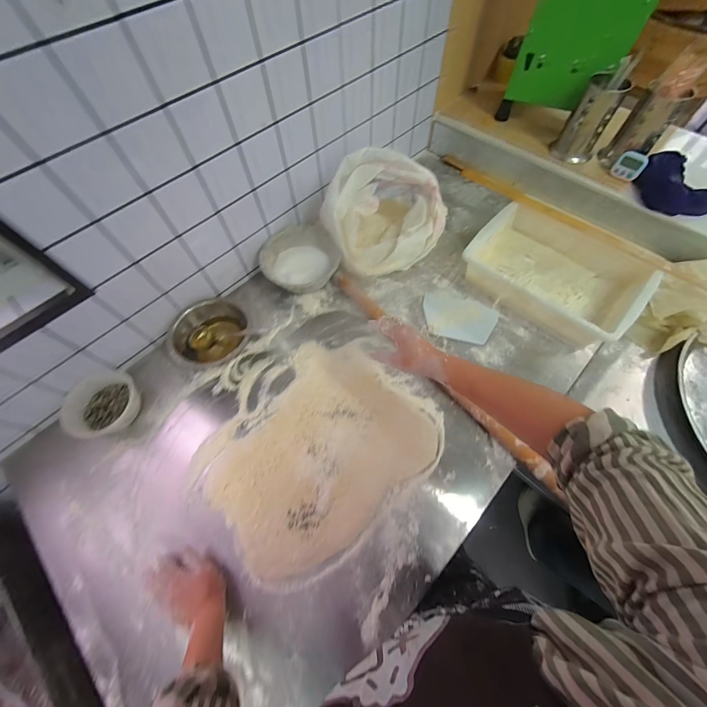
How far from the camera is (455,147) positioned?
1.103 meters

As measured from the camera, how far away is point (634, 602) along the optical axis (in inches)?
8.09

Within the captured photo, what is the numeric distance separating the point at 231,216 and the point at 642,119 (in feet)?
3.483

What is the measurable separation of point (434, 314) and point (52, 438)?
928mm

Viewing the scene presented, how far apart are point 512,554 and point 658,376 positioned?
922 mm

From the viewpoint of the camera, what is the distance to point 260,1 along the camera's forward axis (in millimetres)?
501

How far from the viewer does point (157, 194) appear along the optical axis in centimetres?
56.6

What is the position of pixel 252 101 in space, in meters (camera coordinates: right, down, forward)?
(-0.196, -0.488, 0.581)

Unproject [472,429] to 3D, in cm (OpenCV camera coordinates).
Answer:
(25.9, 16.4, 65.3)

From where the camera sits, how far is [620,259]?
74.9cm

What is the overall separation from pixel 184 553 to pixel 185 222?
0.643 metres

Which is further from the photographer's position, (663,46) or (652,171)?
(663,46)

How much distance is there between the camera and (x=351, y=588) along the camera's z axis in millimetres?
532

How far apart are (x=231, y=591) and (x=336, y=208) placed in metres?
0.841

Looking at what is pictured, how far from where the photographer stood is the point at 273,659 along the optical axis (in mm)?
497

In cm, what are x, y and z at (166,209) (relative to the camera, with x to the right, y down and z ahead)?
(-36.9, -28.4, 59.4)

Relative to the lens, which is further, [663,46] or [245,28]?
[663,46]

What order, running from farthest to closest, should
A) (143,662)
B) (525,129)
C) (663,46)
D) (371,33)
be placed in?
(663,46)
(525,129)
(371,33)
(143,662)

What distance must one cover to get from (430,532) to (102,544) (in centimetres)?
62.9

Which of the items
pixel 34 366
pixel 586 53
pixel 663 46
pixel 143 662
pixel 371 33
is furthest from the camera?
pixel 663 46

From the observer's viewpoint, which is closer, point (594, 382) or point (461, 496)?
point (461, 496)

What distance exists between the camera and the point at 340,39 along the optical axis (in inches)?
24.96

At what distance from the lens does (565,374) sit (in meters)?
0.707
